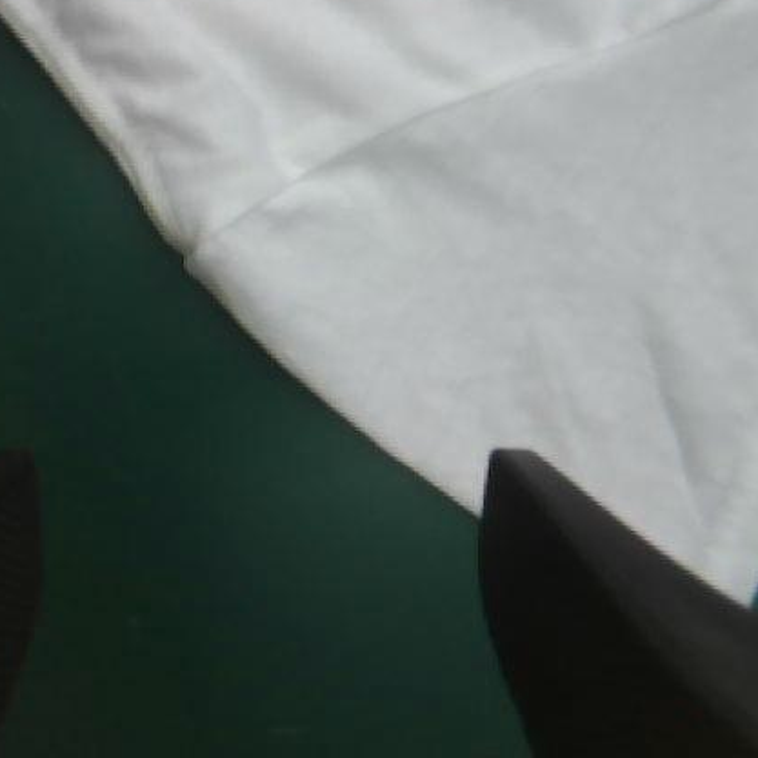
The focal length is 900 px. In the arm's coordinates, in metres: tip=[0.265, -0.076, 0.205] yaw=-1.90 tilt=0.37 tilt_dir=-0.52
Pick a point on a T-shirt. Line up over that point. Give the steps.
T-shirt: at (495, 149)
Where the gripper would land: (232, 394)
Error right in the picture ≈ 0.073 m
Error up in the picture ≈ 0.063 m
Picture right, in the arm's axes = (cos(yaw), sin(yaw)) = (cos(-1.90), sin(-1.90)) = (-0.323, -0.946)
Picture up, in the arm's axes = (-sin(yaw), cos(yaw)) = (0.946, -0.323)
Move = error right × picture right + error up × picture up = 0.073 × (-0.323, -0.946) + 0.063 × (0.946, -0.323) = (0.036, -0.089) m
New position = tip + move = (0.265, -0.076) + (0.036, -0.089) = (0.301, -0.165) m
Distance to move = √(0.036² + (-0.089)²) = 0.096 m
Already lined up (within 0.02 m)? 0.096 ≥ 0.02, so no
